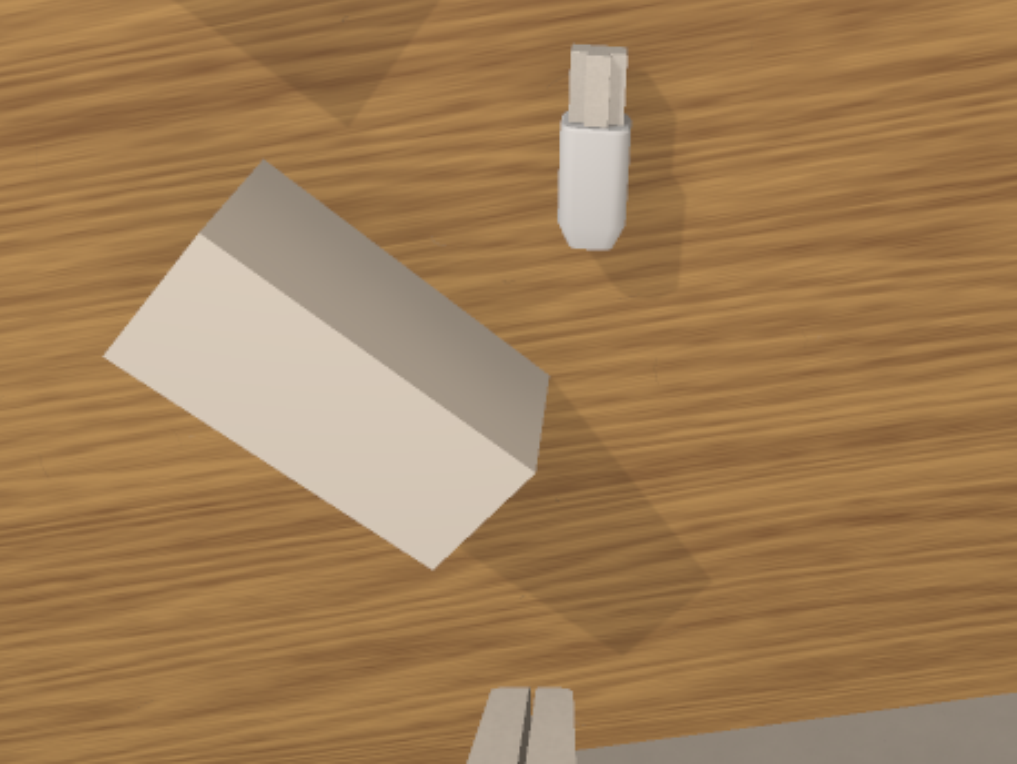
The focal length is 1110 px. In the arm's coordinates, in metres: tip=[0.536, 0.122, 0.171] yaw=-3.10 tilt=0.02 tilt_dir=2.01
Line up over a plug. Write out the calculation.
Plug: pixel (593, 149)
Going straight down, the gripper lands at: (590, 192)
Offset right in the image ≈ 0.001 m
Offset up in the image ≈ 0.010 m
Image right, in the arm's axes = (cos(yaw), sin(yaw)) = (cos(-3.10), sin(-3.10)) = (-0.999, -0.042)
Image up, in the arm's axes = (-sin(yaw), cos(yaw)) = (0.042, -0.999)
Move = offset right * image right + offset up * image up = 0.001 * (-0.999, -0.042) + 0.010 * (0.042, -0.999) = (-0.001, -0.010) m
New position = tip + move = (0.536, 0.122) + (-0.001, -0.010) = (0.535, 0.112) m
Length of the move = sqrt((-0.001)^2 + (-0.010)^2) = 0.010 m
Lined up to begin with (within 0.02 m)? 0.010 < 0.02, so yes
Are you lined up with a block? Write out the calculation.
Block: pixel (340, 369)
Going straight down, the gripper lands at: (590, 192)
Offset right in the image ≈ -0.049 m
Offset up in the image ≈ -0.029 m
Image right, in the arm's axes = (cos(yaw), sin(yaw)) = (cos(-3.10), sin(-3.10)) = (-0.999, -0.042)
Image up, in the arm's axes = (-sin(yaw), cos(yaw)) = (0.042, -0.999)
Move = offset right * image right + offset up * image up = -0.049 * (-0.999, -0.042) + (-0.029) * (0.042, -0.999) = (0.048, 0.031) m
New position = tip + move = (0.536, 0.122) + (0.048, 0.031) = (0.584, 0.153) m
Length of the move = sqrt(0.048^2 + 0.031^2) = 0.057 m
Lined up (within 0.02 m)? 0.057 >= 0.02, so no
